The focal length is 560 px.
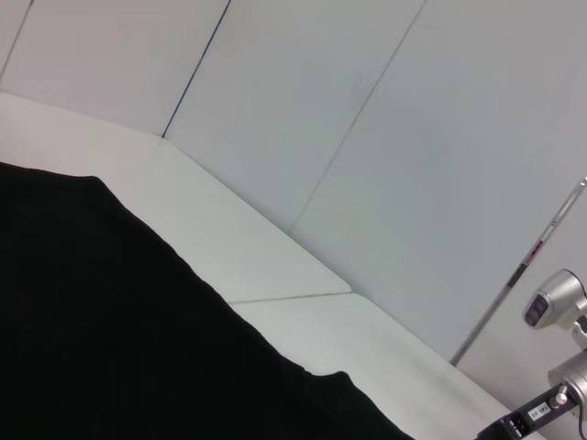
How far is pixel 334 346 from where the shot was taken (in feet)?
2.413

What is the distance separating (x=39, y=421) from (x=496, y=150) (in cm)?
76.9

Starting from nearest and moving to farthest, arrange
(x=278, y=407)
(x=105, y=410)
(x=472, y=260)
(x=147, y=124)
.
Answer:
(x=105, y=410) < (x=278, y=407) < (x=472, y=260) < (x=147, y=124)

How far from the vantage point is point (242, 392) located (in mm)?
516

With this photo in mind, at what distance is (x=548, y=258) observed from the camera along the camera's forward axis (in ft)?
2.820

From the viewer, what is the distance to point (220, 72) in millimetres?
1174

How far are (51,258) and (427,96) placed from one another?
67.1cm

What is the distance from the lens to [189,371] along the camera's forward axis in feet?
1.655

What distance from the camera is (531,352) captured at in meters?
0.870

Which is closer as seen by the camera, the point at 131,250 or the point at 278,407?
the point at 278,407

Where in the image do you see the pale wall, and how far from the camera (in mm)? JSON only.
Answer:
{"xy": [367, 137], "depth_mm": 1016}

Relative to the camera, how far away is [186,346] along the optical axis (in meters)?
0.540

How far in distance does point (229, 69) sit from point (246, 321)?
0.674 meters

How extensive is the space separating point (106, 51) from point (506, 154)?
0.718 m

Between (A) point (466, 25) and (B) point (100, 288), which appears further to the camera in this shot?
(A) point (466, 25)

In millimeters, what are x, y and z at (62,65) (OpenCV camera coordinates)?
(-389, -275, 980)

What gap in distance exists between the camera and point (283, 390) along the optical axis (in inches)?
21.71

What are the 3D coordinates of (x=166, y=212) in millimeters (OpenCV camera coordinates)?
(-182, -17, 843)
